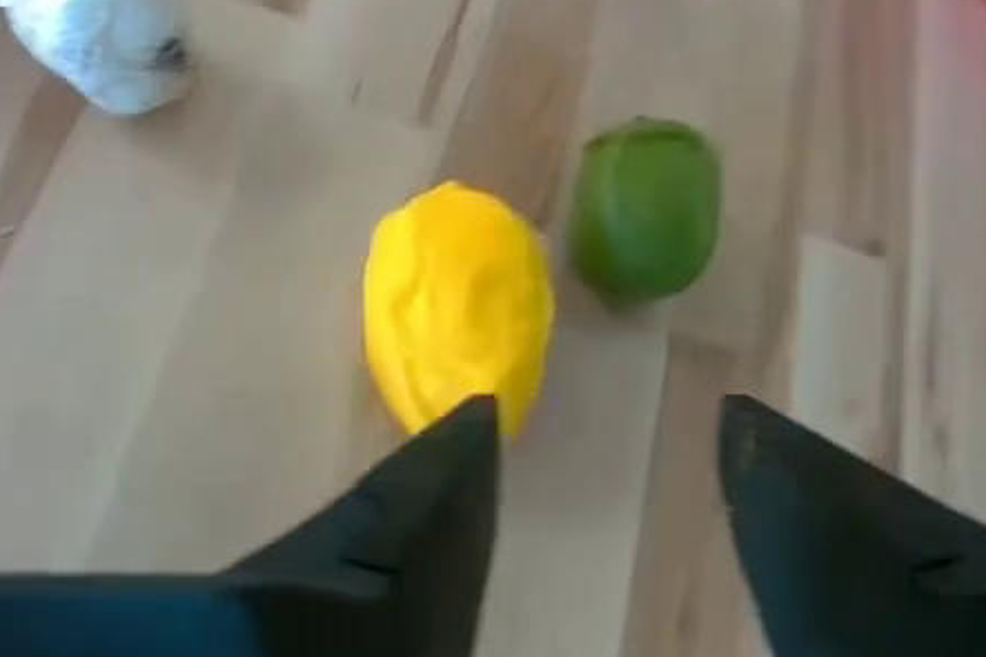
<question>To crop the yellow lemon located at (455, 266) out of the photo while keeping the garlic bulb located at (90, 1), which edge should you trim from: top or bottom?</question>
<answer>Bottom.</answer>
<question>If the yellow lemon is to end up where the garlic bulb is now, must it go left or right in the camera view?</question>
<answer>Left.</answer>
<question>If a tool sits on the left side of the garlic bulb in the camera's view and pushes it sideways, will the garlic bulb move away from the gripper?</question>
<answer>No.</answer>
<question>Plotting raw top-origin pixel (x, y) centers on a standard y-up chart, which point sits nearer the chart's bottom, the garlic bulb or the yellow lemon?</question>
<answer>The garlic bulb.</answer>
